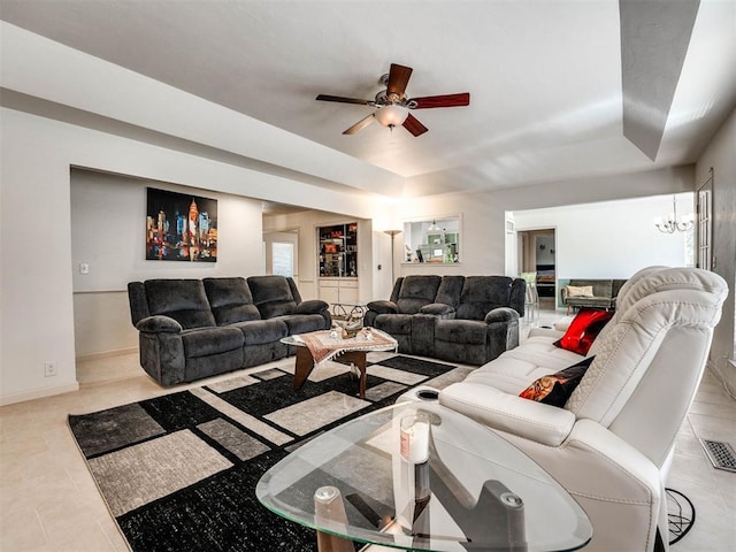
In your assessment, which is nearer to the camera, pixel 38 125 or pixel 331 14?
pixel 331 14

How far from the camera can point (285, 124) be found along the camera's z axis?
3.96m

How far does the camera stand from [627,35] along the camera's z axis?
7.88 ft

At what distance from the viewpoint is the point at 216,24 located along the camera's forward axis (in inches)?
93.2

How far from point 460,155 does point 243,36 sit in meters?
3.37

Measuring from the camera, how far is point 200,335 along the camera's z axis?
3471mm

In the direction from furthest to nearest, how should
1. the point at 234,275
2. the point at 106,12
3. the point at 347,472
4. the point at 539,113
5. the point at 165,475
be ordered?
1. the point at 234,275
2. the point at 539,113
3. the point at 106,12
4. the point at 165,475
5. the point at 347,472

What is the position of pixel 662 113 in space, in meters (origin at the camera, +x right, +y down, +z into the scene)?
(2.58, -1.42, 3.10)

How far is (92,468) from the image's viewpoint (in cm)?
197

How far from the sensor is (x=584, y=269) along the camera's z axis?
8.59 m

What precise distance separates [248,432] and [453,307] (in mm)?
3139

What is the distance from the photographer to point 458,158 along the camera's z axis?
5145 mm

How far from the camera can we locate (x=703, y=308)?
114 centimetres

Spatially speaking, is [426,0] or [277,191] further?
[277,191]

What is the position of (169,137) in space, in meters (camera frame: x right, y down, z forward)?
(-2.02, -1.41, 3.61)

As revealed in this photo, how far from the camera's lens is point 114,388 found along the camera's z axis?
3326mm

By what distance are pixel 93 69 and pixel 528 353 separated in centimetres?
396

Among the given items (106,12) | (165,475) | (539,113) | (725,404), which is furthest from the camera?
(539,113)

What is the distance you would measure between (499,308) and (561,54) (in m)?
2.53

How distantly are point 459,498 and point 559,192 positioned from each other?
555 centimetres

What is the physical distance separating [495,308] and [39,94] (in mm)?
4842

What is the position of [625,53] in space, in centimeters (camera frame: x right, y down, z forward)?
(189, -164, 261)
